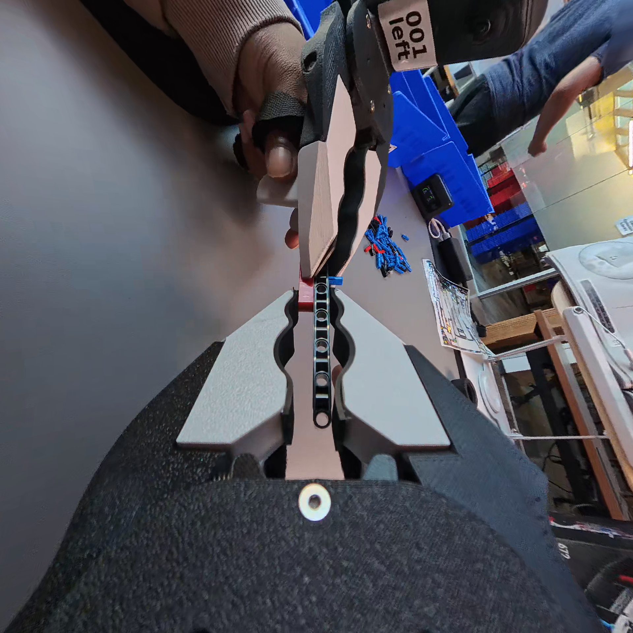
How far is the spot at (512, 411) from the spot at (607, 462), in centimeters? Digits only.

227.0

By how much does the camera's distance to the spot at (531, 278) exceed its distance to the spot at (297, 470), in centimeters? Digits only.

322.0

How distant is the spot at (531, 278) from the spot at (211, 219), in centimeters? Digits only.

429.3

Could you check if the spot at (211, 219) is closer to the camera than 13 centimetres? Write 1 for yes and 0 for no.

0

